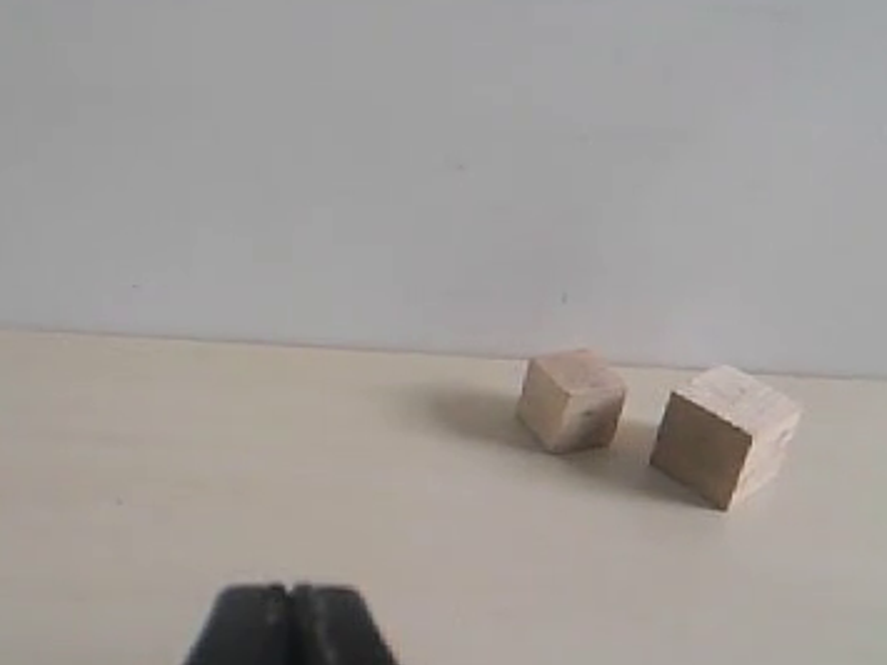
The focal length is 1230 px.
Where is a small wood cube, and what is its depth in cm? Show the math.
Position in the image: (728, 428)
Endpoints: (668, 405), (777, 465)
Size in pixels = sqrt((777 - 668)^2 + (465 - 405)^2) = 124 px
Real size ≈ 6.6 cm
Distance = focal length * real size / size in pixels = 1230 * 6.6 / 124 = 65.5 cm
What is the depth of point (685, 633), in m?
0.564
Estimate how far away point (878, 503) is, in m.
0.664
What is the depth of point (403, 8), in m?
0.627
